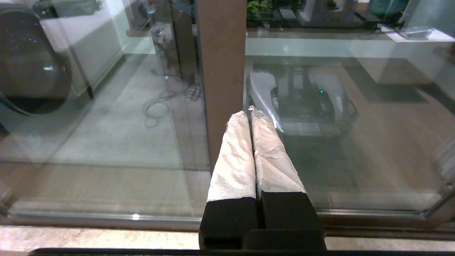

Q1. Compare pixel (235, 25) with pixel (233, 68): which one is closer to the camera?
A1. pixel (235, 25)

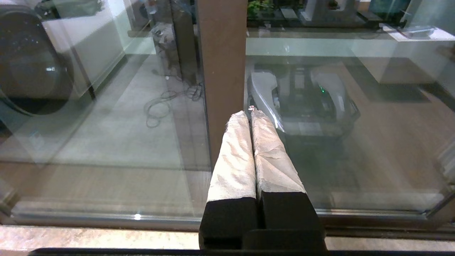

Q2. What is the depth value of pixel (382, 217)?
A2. 0.740 m

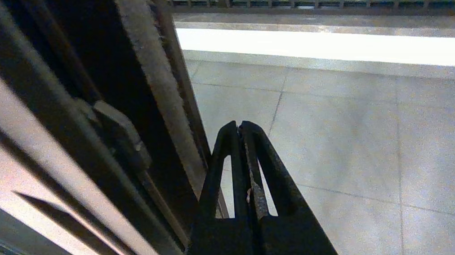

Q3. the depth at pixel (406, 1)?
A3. 1.454 m

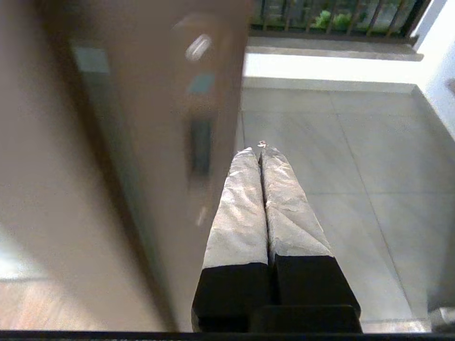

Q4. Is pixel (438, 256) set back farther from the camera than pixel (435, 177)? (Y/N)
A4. N

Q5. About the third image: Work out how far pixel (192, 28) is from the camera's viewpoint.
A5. 1.680 m

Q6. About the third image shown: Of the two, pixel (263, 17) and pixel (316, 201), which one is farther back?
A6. pixel (263, 17)

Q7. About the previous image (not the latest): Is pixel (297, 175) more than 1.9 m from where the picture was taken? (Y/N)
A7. N

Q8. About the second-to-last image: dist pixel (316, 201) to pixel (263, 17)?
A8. 1.048 m

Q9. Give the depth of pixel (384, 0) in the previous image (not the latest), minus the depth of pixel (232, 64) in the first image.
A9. 1.164 m

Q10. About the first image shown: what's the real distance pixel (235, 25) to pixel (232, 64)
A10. 0.052 m

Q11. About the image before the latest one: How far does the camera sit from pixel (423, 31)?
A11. 1.402 m

